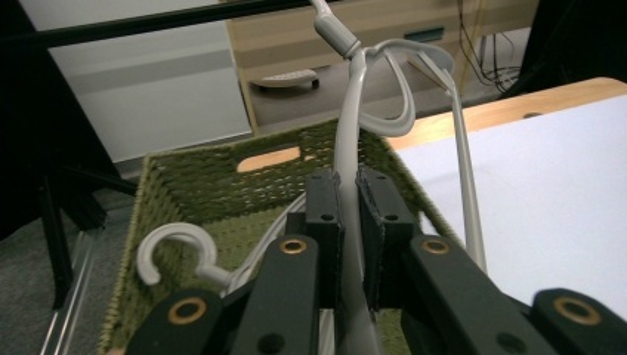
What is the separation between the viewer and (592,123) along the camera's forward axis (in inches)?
20.90

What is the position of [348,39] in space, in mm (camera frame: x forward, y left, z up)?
(192, -21, 83)

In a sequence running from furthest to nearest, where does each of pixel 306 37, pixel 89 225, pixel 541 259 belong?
pixel 306 37 > pixel 89 225 > pixel 541 259

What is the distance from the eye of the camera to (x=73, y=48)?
1.142 meters

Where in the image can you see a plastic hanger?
(352, 124)

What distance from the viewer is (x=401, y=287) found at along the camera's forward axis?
0.267 ft

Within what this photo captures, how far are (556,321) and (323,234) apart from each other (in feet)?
0.155

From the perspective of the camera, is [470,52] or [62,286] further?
[470,52]

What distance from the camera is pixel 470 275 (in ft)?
0.206

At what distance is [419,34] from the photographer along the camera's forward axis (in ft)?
5.062

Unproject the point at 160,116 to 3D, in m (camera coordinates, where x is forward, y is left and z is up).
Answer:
(1.388, 0.667, 0.267)

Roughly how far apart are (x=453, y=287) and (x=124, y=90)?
4.919 feet

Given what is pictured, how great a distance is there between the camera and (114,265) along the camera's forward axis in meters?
1.145

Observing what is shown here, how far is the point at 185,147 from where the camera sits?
59.70 inches

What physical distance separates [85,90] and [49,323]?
0.831 meters

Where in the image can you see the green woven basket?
(215,173)

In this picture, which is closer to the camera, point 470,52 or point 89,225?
point 89,225

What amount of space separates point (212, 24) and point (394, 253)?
1370 mm

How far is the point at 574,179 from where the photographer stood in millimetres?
440
